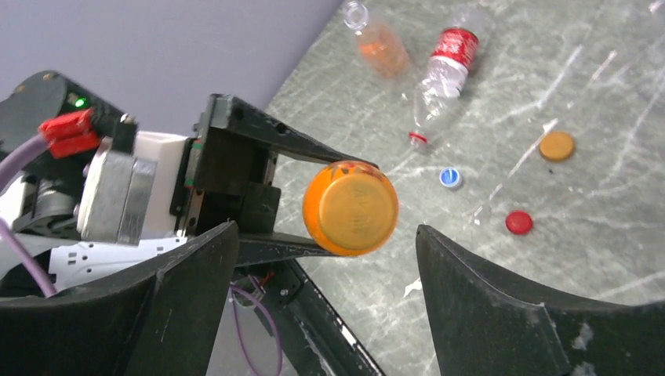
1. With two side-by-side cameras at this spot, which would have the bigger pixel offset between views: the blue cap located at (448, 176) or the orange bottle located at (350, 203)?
the orange bottle
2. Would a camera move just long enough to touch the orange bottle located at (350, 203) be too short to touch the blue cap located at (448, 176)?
yes
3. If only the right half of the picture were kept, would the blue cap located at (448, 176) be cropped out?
no
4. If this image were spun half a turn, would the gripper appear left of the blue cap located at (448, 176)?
no
